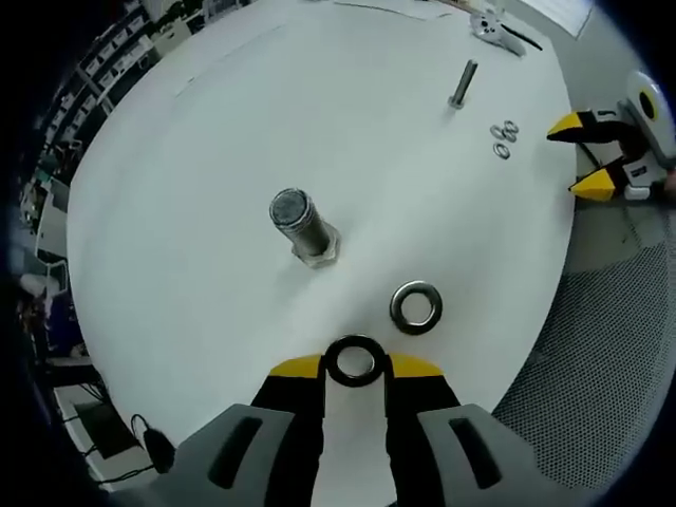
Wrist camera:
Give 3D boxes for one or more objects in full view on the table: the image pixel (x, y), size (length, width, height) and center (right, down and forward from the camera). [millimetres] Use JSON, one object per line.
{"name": "large metal bolt", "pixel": [293, 212], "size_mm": [24, 23, 69], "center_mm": [-14, -9, 122]}

